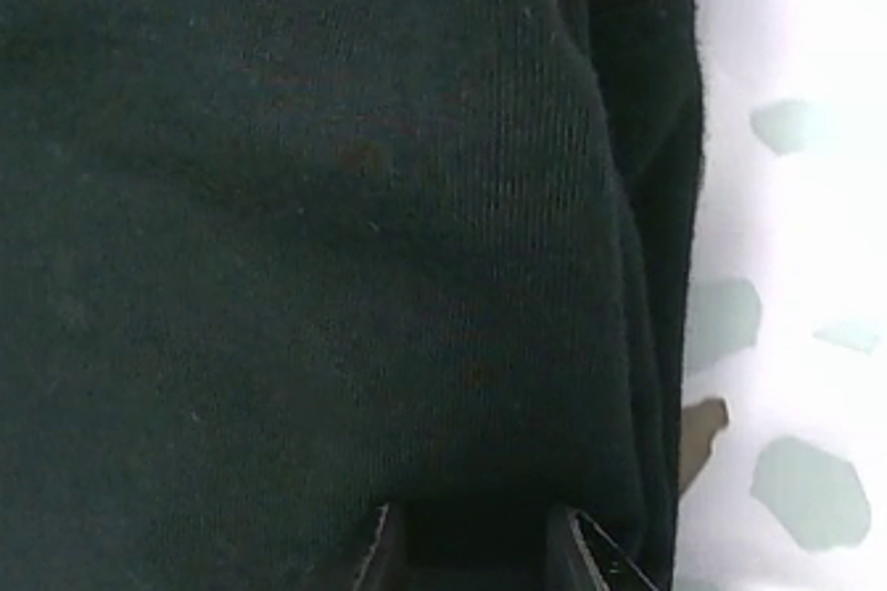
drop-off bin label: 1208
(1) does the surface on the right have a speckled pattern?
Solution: yes, it's white with scattered patches on it.
(2) Would the black t-shirt at 93,151 remain out ahead of the end effector after it moves 7.5 cm forward? (Y/N)
Solution: N
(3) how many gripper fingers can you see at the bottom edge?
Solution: two fingers
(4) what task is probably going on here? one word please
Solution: folding
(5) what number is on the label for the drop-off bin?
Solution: the drop-off bin is labelled 1208.
(6) With respect to the gripper, is the black t-shirt at 93,151 located on the left or on the right? Reply in plain English.
Solution: Looks like left.
